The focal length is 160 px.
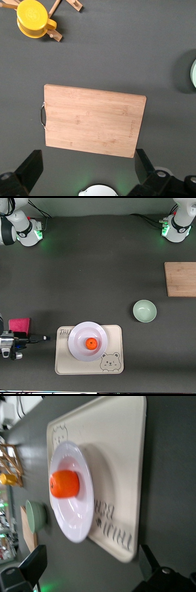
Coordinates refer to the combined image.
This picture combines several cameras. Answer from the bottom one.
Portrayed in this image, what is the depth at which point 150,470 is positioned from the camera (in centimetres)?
20.7

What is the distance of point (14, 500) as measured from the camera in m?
1.421

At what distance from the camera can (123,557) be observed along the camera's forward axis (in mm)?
262

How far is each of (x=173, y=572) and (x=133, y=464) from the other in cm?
15.7

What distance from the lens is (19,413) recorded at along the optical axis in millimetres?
878

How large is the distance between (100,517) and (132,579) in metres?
0.124

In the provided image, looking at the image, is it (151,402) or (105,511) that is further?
(105,511)

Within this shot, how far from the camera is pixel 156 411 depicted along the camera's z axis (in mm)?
192

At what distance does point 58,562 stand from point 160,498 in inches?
19.81

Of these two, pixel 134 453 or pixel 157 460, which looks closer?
pixel 157 460

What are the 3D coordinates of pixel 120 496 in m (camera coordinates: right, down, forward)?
(0.037, 0.005, 0.260)

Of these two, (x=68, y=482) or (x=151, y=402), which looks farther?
(x=68, y=482)

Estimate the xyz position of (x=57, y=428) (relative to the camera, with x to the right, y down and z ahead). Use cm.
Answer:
(-11.1, -18.2, 43.8)

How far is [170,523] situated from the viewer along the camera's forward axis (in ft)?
0.631

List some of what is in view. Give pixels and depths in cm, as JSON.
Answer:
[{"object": "tray", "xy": [119, 457], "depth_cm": 25.1}, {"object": "plate", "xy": [83, 514], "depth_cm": 36.6}, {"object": "orange", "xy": [65, 483], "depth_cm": 34.3}]

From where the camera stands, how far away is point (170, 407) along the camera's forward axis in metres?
0.176

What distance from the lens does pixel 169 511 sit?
0.192 meters

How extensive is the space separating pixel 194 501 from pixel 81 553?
32.0 cm
